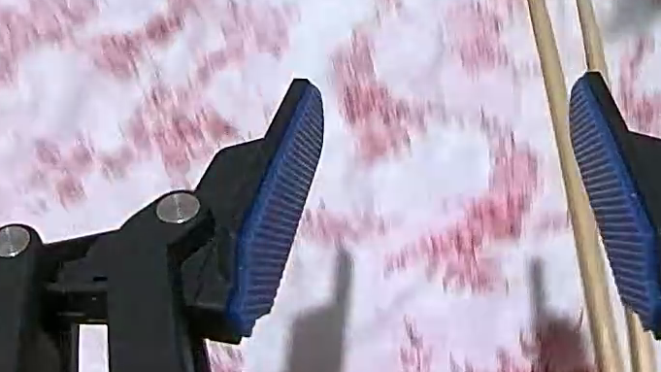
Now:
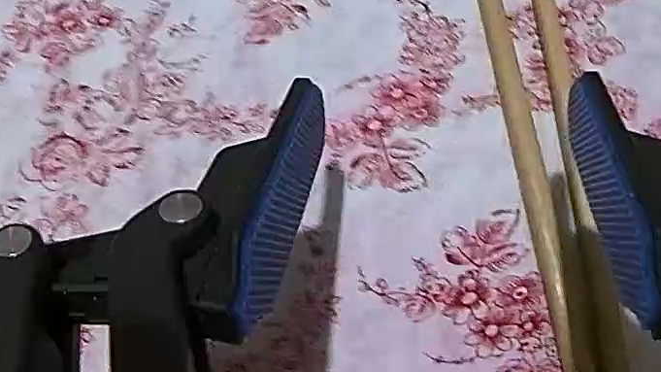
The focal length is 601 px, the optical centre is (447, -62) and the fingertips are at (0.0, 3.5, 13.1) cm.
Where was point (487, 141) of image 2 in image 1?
[560, 255]
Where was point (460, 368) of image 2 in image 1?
out of view
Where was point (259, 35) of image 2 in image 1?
[367, 157]
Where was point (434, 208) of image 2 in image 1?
[514, 310]
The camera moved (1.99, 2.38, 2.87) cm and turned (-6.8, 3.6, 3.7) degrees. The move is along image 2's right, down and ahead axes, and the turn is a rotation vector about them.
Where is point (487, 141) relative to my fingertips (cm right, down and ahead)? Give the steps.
Match in image 1: (560, 255)
Lens distortion: too large to triangulate
Estimated depth ≈ 15.4 cm
Right of the camera ≈ 1.1 cm
Down from the camera ≈ 5.4 cm
Offset = (right, down, depth) − fingertips = (1.1, 5.4, 15.4) − (0.0, 3.5, 13.1) = (1.1, 1.9, 2.3) cm
Is that point where the fingertips would close? no
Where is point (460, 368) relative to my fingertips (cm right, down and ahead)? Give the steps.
Match in image 1: out of view, so can't triangulate
Estimated depth ≈ 11.1 cm
Right of the camera ≈ 0.3 cm
Down from the camera ≈ 9.8 cm
Offset = (right, down, depth) − fingertips = (0.3, 9.8, 11.1) − (0.0, 3.5, 13.1) = (0.3, 6.3, -2.0) cm
Is that point where the fingertips would close? no
